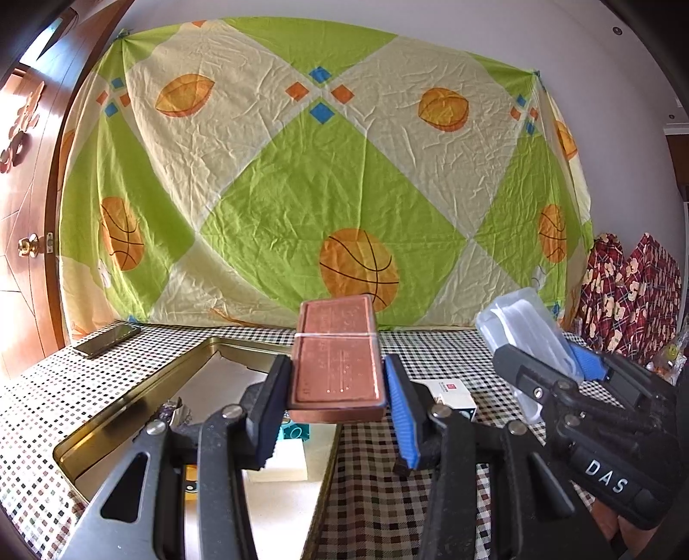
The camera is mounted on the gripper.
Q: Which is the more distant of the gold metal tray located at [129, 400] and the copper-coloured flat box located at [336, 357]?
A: the gold metal tray
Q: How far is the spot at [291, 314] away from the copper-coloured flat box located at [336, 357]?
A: 40.7cm
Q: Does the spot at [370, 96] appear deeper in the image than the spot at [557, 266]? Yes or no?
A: no
